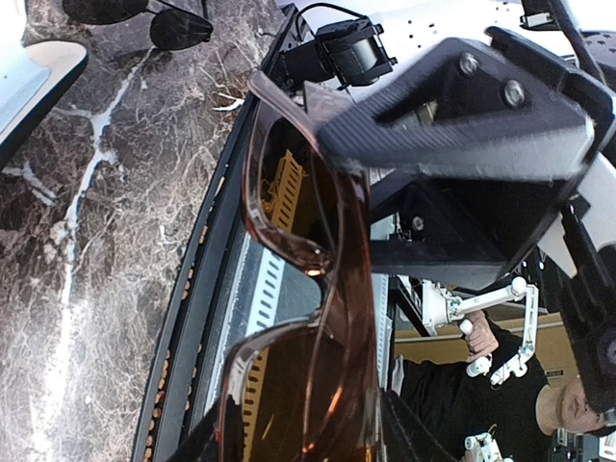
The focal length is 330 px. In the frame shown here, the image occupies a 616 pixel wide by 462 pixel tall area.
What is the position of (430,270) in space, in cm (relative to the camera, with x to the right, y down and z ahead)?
(4.8, 1.4, 11.4)

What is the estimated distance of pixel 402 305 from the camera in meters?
0.78

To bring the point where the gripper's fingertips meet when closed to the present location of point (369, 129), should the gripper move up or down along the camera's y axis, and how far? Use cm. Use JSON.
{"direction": "up", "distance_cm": 8.0}

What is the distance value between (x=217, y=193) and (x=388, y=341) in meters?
0.52

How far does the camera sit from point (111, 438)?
0.529ft

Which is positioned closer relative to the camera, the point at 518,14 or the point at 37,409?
the point at 37,409

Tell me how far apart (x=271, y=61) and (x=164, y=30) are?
0.22 metres

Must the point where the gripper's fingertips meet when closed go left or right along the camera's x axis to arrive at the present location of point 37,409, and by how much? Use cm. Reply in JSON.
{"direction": "left", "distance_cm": 15.1}

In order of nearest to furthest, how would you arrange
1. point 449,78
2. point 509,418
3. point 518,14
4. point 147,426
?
point 449,78
point 147,426
point 518,14
point 509,418

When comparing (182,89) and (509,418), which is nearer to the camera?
(182,89)

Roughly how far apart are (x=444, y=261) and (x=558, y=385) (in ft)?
3.11

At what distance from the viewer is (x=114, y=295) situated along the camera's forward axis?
19.1 cm

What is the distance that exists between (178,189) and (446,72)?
21.8cm

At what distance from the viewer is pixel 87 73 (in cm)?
18.5

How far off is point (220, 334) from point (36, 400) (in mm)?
161

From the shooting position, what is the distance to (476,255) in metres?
0.12

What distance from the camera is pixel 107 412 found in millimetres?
165

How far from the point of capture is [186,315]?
242 mm

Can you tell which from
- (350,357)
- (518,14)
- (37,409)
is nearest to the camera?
(350,357)

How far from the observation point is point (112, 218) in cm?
19.9

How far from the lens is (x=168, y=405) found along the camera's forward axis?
208 mm

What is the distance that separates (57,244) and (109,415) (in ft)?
0.37

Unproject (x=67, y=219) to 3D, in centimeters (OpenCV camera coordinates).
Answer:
(-14.3, -0.8, 16.9)

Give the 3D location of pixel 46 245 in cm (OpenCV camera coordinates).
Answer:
(-14.9, 0.8, 15.5)

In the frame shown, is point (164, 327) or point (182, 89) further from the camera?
point (182, 89)

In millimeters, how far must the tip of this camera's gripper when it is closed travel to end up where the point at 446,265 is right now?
70

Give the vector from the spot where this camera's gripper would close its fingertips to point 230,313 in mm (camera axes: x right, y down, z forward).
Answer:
(-63, 16, 185)
